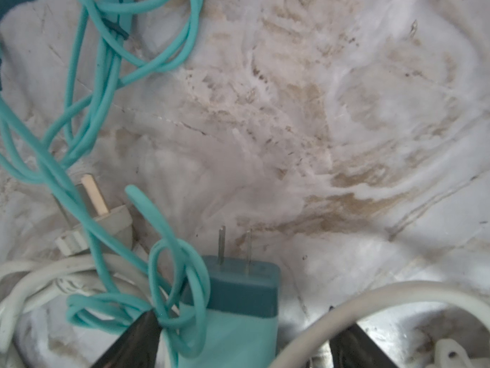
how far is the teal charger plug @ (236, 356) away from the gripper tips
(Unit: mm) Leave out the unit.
12
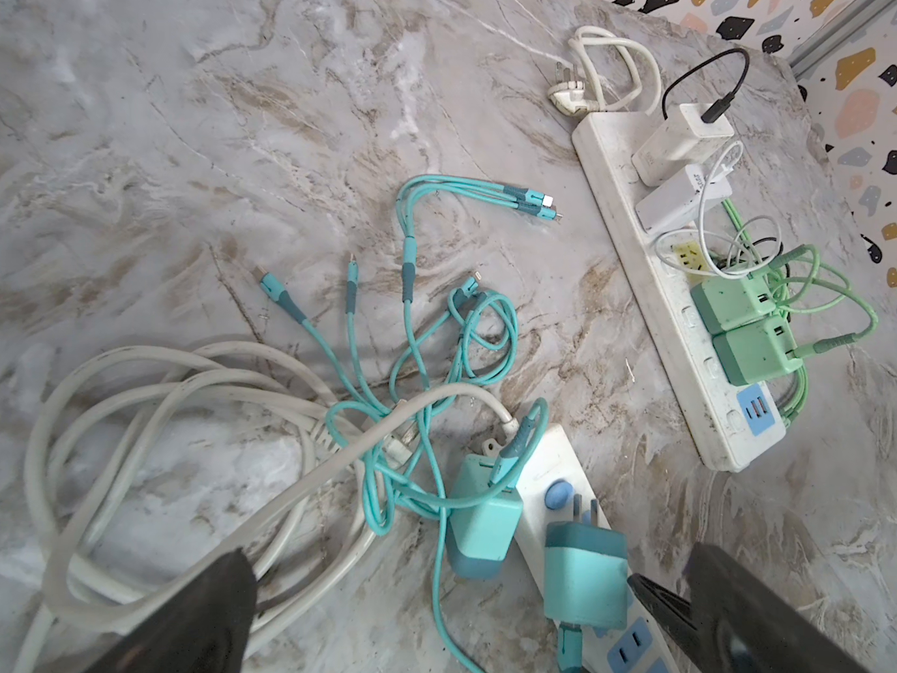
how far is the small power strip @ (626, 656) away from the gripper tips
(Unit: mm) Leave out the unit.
222
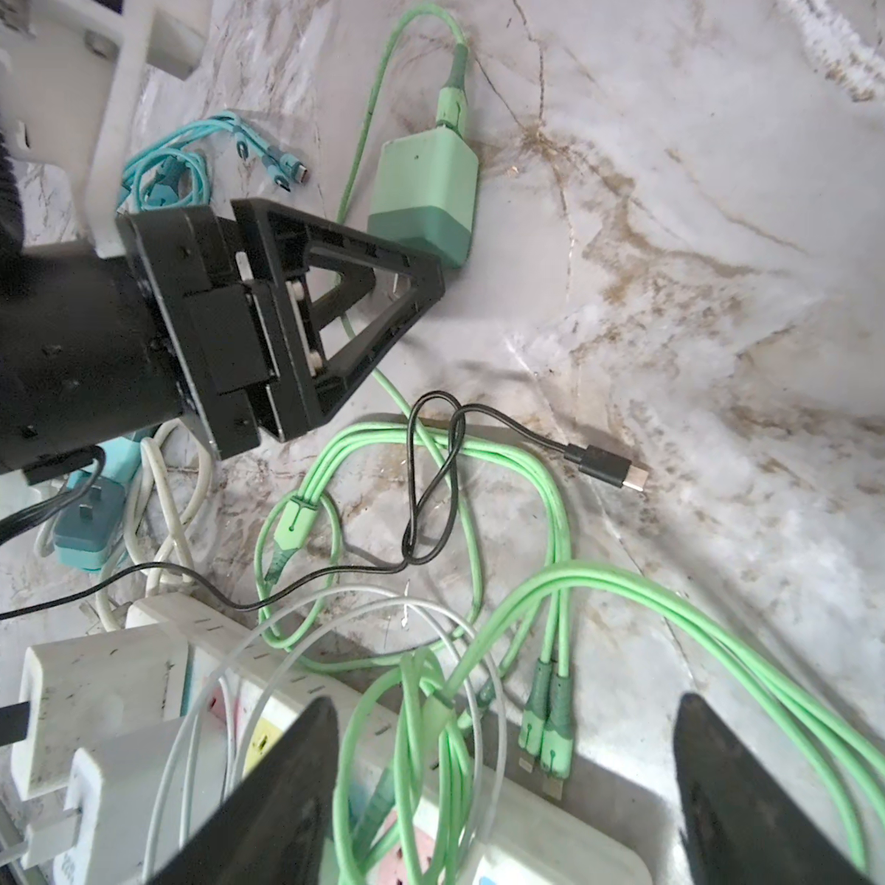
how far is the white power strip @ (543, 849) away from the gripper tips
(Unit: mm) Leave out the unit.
92
